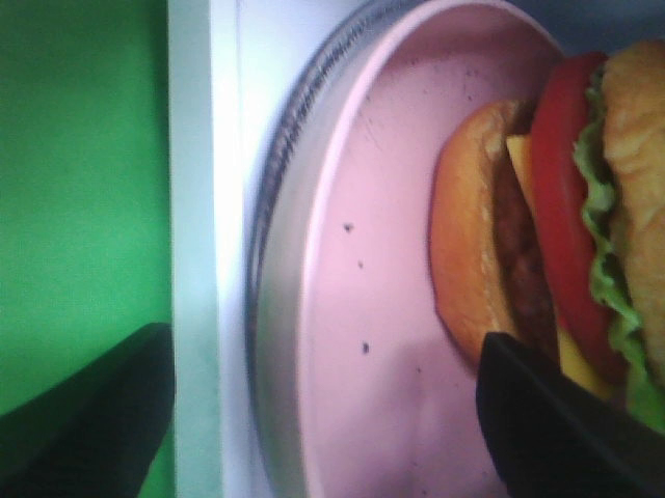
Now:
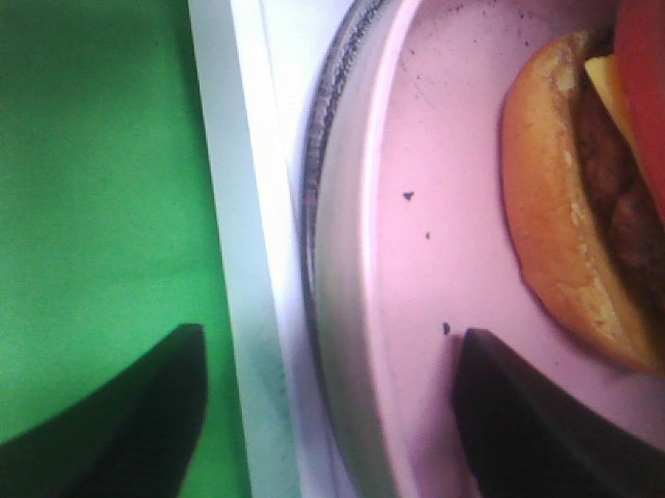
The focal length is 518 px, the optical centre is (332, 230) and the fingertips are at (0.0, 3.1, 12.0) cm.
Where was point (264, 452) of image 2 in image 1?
[192, 444]
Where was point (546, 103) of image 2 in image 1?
[474, 162]
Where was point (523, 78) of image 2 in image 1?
[459, 135]
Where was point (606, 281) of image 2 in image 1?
[502, 323]
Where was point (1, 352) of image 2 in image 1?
out of view
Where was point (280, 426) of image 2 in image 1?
[209, 422]
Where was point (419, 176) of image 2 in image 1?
[360, 212]
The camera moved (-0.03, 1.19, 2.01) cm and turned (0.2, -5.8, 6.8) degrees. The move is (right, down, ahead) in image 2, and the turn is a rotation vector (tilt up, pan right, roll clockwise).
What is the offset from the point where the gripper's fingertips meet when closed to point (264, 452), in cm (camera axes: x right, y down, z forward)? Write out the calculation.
Same point in image 1: (192, 444)
Lens distortion: small, but the point shifts too little to triangulate reliably
Estimated depth ≈ 11.2 cm
Right of the camera = (x − centre x) × depth ÷ focal length = (264 − 332) × 11.2 ÷ 518 = -1.5 cm
Down from the camera = (y − centre y) × depth ÷ focal length = (452 − 230) × 11.2 ÷ 518 = 4.8 cm
Offset = (right, down, depth) − fingertips = (-1.5, 4.8, 11.2) − (0.0, 3.1, 12.0) = (-1.5, 1.7, -0.8) cm
Is that point where the fingertips would close? maybe
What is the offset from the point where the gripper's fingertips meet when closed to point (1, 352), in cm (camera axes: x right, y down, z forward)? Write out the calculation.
Same point in image 1: out of view, so can't triangulate
Estimated depth ≈ 12.1 cm
Right of the camera = (x − centre x) × depth ÷ focal length = (1 − 332) × 12.1 ÷ 518 = -7.7 cm
Down from the camera = (y − centre y) × depth ÷ focal length = (352 − 230) × 12.1 ÷ 518 = 2.8 cm
Offset = (right, down, depth) − fingertips = (-7.7, 2.8, 12.1) − (0.0, 3.1, 12.0) = (-7.7, -0.3, 0.1) cm
Is that point where the fingertips would close? no
